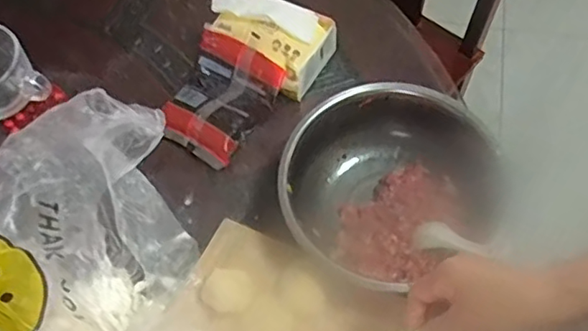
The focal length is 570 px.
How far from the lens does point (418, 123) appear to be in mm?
622

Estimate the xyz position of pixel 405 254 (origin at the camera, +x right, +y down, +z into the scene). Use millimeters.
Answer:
(115, 92, 575)

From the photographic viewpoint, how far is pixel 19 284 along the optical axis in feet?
1.696

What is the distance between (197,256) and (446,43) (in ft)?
2.473

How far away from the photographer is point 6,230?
0.527 metres

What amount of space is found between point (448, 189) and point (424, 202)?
3.5 centimetres

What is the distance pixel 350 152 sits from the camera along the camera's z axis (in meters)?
0.658

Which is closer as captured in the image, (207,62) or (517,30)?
(207,62)

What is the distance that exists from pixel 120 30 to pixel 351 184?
0.386m

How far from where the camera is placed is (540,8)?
5.736 ft

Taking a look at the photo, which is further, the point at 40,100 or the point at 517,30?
the point at 517,30

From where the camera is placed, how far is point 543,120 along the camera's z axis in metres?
1.689

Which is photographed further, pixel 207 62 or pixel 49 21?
pixel 49 21

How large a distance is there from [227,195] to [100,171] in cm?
13.8

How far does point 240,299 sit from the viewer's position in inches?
21.36

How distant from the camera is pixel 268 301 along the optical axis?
54.5 centimetres

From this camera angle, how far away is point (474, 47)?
3.676ft

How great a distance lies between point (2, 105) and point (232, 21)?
0.292 meters

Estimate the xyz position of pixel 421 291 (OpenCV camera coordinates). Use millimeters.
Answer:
(103, 101, 447)

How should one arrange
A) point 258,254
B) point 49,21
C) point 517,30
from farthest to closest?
point 517,30
point 49,21
point 258,254

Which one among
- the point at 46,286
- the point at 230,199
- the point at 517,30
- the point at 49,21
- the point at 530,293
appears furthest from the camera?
the point at 517,30

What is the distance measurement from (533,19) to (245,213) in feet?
4.652

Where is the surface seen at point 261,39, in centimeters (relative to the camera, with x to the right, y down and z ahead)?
(-3.7, -14.8, 67.5)
